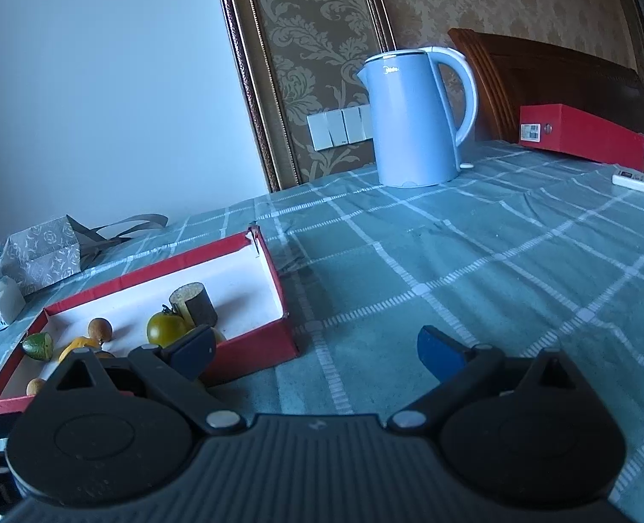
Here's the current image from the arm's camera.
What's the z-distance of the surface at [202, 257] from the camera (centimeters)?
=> 35.6 cm
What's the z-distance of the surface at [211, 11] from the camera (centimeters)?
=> 57.7 cm
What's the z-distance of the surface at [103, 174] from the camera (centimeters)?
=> 67.5 cm
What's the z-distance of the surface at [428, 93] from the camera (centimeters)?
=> 44.7 cm
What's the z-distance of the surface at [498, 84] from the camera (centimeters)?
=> 72.6 cm
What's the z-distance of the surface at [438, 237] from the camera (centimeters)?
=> 32.4 cm
